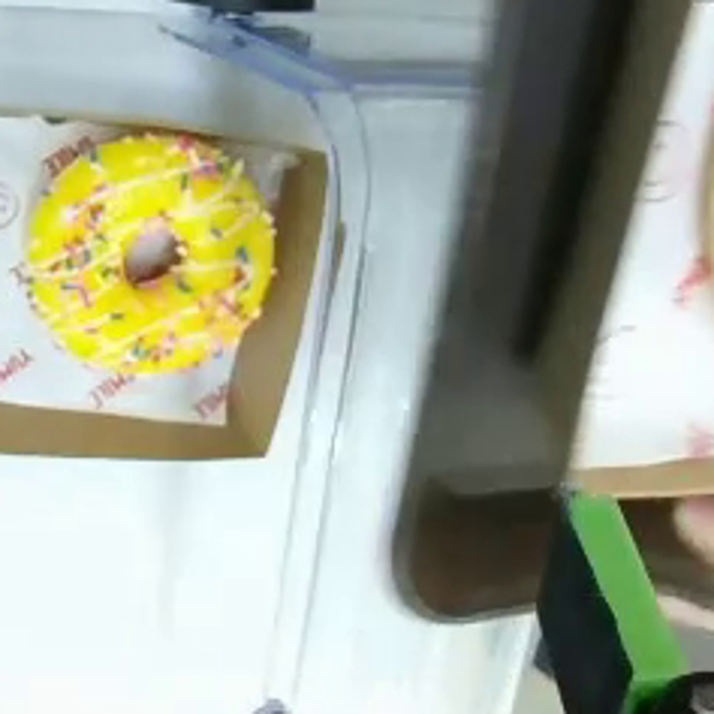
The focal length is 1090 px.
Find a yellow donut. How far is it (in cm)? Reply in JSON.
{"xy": [152, 236], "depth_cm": 39.6}
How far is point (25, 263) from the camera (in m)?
0.41
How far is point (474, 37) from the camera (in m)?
0.42
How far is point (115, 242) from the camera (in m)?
0.38
